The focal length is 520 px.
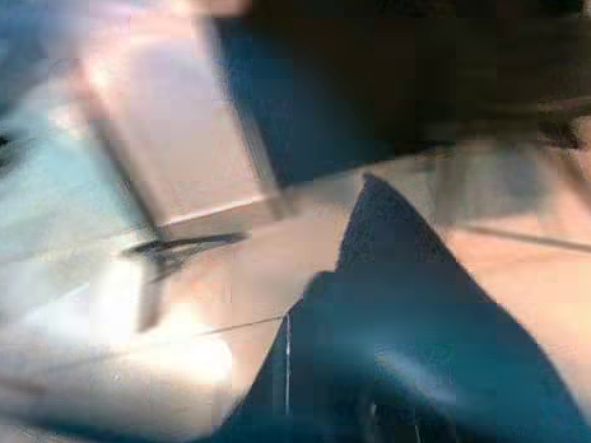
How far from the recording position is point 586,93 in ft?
2.876

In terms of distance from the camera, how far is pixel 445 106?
2.938ft

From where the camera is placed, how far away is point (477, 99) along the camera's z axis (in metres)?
0.863

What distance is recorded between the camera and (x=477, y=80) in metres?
0.844

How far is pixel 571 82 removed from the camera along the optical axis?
90.0 centimetres

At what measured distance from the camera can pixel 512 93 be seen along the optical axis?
90.4 cm

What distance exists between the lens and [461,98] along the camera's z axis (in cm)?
85.9

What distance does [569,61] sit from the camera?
0.933 m
